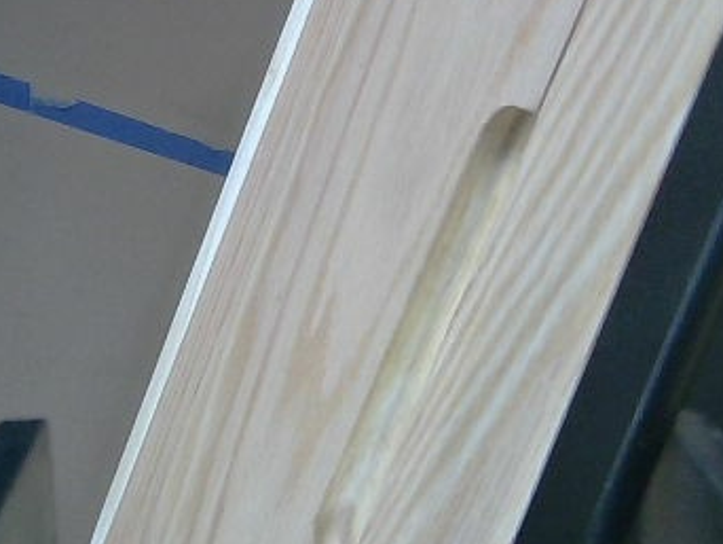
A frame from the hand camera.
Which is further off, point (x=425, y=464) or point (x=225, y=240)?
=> point (x=225, y=240)
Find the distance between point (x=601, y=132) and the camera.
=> approx. 0.204 m
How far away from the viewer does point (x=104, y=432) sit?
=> approx. 0.383 m
